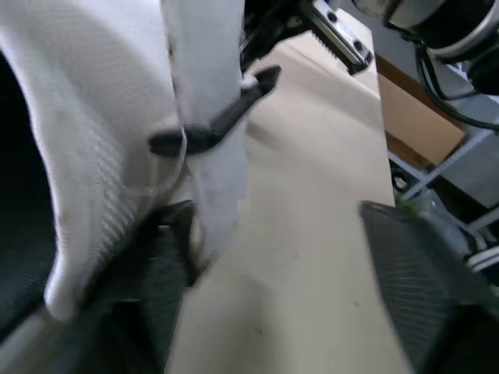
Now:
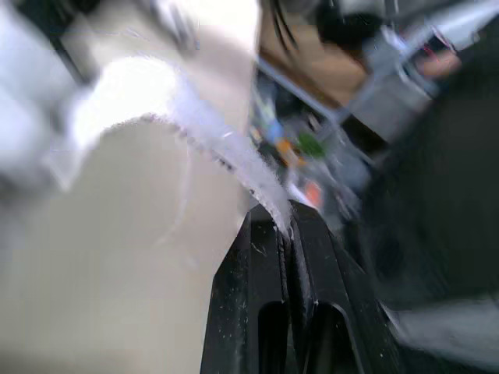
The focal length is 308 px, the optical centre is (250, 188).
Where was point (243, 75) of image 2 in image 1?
[377, 126]
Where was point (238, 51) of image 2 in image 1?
[369, 103]
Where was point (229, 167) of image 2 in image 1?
moved
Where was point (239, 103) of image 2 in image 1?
[378, 154]
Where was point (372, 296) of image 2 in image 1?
on the gripper
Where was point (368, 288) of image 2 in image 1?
on the gripper
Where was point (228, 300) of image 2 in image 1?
on the gripper
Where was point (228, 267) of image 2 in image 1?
on the gripper
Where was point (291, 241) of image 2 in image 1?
on the gripper
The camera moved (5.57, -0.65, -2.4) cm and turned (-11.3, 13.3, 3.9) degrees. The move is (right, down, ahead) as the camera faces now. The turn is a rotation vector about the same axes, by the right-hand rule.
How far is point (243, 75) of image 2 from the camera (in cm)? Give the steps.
In image 1: (377, 126)
Lens distortion: small
With the camera's turn undone = (377, 126) rotated by (11.3, -13.3, -3.9) degrees = (298, 59)
Parallax in x = 298 - 243 = 55 px
Pixels from centre = 298 - 250 = 48 px
Depth = (focal length * move right - pixels from centre * move ahead) / parallax = (308 * 5.57 - 48 * (-2.4)) / 55 = (1715.56 - (-115.2)) / 55 = 1830.76 / 55 = 33.3 cm
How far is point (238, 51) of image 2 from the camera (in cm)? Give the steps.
In image 1: (369, 103)
Lens distortion: small
With the camera's turn undone = (369, 103) rotated by (11.3, -13.3, -3.9) degrees = (290, 34)
Parallax in x = 290 - 238 = 52 px
Pixels from centre = 290 - 250 = 40 px
Depth = (focal length * move right - pixels from centre * move ahead) / parallax = (308 * 5.57 - 40 * (-2.4)) / 52 = (1715.56 - (-96)) / 52 = 1811.56 / 52 = 34.8 cm
